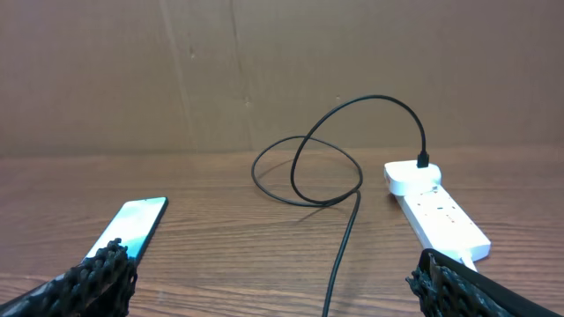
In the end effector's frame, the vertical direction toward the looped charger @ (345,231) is down.
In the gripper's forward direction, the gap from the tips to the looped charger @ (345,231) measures 23.3 cm.
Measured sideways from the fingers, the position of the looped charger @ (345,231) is 8.6 cm right.
